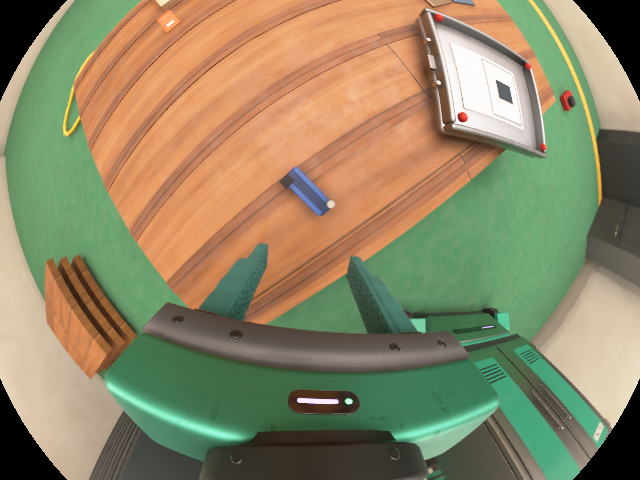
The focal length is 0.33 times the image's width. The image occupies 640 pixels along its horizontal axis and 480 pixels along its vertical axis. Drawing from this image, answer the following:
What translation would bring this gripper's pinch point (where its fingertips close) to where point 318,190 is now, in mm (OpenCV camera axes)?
(9, -99, 116)

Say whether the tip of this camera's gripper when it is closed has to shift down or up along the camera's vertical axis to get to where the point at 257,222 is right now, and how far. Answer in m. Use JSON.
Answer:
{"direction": "up", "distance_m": 0.051}

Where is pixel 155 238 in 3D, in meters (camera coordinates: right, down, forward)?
(-0.336, -0.003, 0.338)

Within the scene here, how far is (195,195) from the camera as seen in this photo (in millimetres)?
323

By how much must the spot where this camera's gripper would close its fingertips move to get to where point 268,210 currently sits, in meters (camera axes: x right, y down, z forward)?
(-0.073, -0.070, 0.130)

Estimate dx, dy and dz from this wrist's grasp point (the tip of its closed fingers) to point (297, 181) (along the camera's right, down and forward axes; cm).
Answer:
(-2.4, -11.4, 11.7)

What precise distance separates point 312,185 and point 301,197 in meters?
0.03

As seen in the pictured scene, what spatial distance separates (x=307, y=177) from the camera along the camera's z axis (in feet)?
1.04

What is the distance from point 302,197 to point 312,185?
0.03 meters

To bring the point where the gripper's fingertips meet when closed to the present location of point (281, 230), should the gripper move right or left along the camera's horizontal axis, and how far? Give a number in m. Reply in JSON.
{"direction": "left", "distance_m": 0.054}

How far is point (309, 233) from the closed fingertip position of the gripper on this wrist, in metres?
0.15

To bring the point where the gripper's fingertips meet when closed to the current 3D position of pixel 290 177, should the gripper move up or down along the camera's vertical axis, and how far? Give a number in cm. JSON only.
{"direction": "up", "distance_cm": 11.4}

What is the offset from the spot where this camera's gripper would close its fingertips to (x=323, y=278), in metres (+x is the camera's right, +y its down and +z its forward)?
(0.018, 0.050, 0.174)

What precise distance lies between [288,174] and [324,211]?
0.277 ft

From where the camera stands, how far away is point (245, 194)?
1.082ft

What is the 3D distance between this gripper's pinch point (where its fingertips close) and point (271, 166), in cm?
19.2

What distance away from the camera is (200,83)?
0.863 ft

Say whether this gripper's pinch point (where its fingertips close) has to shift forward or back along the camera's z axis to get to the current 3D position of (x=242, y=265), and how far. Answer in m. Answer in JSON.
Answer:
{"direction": "back", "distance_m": 0.065}

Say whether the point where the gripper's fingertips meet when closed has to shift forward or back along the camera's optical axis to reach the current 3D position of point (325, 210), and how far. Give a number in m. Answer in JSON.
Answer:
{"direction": "forward", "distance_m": 0.133}

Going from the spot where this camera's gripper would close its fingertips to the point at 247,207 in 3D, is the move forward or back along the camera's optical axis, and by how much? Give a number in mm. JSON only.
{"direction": "forward", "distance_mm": 126}
